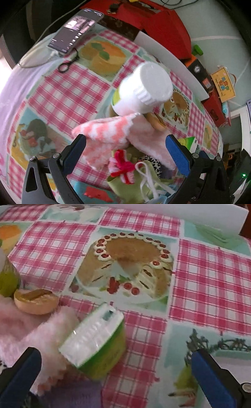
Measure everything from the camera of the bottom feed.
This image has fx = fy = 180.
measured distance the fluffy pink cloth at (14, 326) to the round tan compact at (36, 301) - 3.9 cm
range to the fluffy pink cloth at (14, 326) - 15.6 cm
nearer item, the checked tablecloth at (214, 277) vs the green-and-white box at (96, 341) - the green-and-white box
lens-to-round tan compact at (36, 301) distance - 15.3 cm
